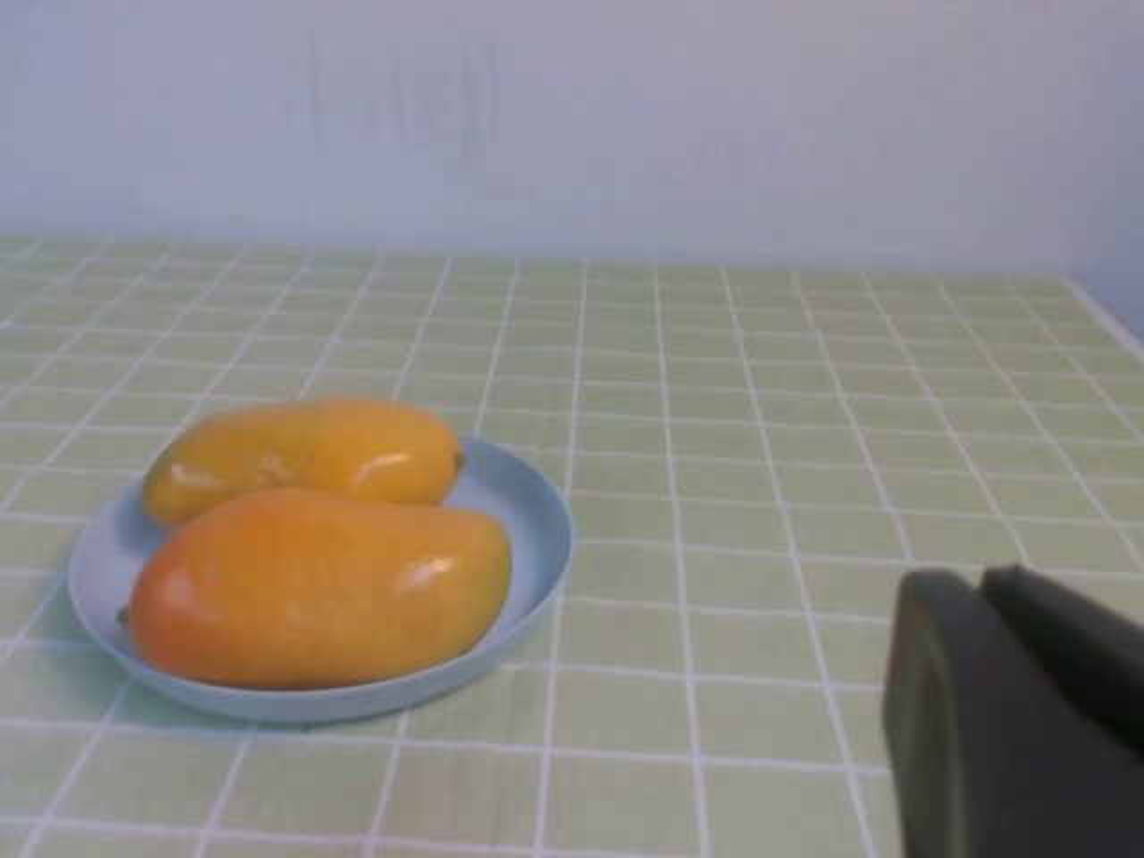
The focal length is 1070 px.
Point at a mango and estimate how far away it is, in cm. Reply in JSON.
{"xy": [292, 588], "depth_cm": 33.6}
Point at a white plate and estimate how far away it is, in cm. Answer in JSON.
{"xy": [497, 483], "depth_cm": 46.6}
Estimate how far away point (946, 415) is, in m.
0.578
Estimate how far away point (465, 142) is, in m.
0.740
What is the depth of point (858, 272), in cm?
77.7
